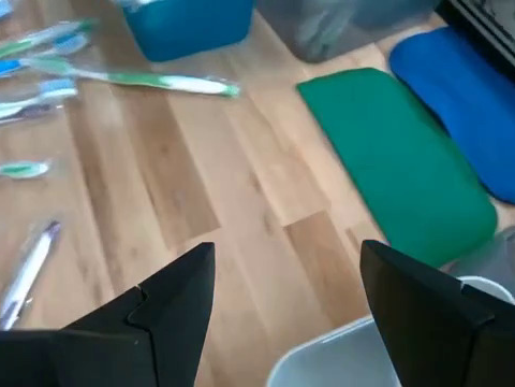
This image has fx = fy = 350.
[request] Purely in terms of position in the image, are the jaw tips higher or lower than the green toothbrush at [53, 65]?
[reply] In the image, the jaw tips appear lower than the green toothbrush at [53, 65].
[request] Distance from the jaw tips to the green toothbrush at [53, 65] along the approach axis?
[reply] Depth-wise, along the approach, the green toothbrush at [53, 65] lies in front of the fingers by 0.252 m.
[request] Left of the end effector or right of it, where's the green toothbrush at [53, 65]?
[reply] Relative to my fingers, the green toothbrush at [53, 65] is on my left.
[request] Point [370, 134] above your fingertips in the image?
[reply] Yes.
